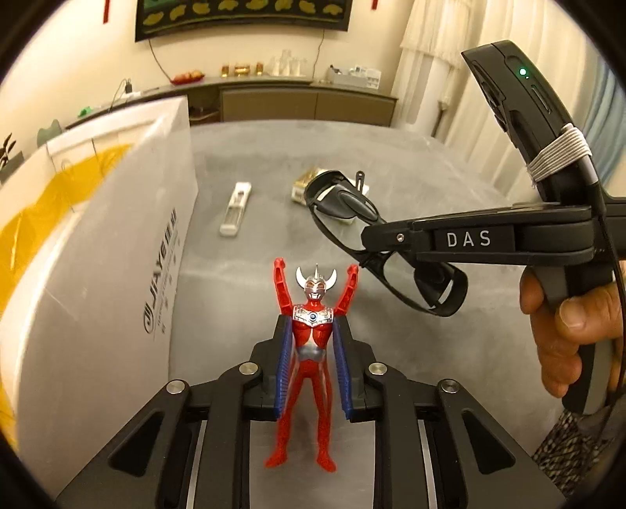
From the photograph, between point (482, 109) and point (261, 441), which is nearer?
point (261, 441)

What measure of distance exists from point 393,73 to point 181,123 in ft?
6.688

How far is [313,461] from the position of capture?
11.0cm

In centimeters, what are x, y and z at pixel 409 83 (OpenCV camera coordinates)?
(69.3, -122.9, 124.8)

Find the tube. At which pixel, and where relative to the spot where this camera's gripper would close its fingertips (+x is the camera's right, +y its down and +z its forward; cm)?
(237, 210), offset (-7.6, -8.7, 11.0)

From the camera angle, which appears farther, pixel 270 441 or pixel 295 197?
pixel 295 197

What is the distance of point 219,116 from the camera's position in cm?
122.3

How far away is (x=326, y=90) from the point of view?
121.4 centimetres

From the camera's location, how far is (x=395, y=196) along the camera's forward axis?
310mm

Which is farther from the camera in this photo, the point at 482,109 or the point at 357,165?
the point at 482,109

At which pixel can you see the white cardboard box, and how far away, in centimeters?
(117,243), 8.4 centimeters

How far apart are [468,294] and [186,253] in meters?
0.283

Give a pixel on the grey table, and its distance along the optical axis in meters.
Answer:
(450, 188), 0.362 meters

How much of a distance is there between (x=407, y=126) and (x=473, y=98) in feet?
1.929

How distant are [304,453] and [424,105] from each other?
1.906m

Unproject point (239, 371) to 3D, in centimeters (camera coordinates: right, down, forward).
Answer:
(-2.4, 3.8, 7.4)

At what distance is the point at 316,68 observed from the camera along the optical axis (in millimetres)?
1346

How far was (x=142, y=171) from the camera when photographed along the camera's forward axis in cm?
10.6

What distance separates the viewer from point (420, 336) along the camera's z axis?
0.176 m

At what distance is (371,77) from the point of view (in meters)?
1.400
